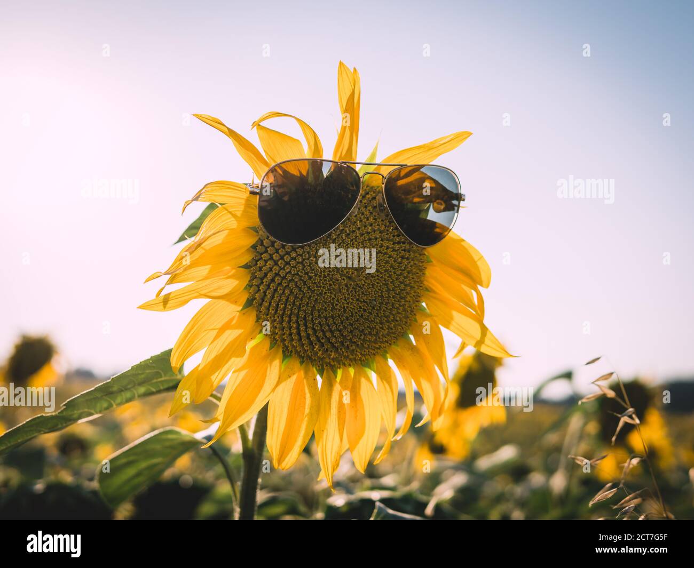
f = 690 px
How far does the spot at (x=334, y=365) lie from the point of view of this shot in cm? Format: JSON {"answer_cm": 45.3}
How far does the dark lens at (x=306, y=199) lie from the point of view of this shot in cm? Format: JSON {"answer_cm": 42.2}
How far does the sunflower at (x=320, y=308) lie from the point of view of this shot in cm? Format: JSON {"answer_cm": 43.6}
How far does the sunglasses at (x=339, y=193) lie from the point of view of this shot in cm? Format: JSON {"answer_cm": 42.9}
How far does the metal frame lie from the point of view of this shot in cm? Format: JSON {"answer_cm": 44.4}
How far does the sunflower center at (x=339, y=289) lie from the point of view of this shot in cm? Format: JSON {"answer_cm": 43.6}
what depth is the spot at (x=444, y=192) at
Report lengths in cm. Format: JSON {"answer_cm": 46.5}
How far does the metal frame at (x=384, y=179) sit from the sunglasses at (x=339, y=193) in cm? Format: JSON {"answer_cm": 3.5}
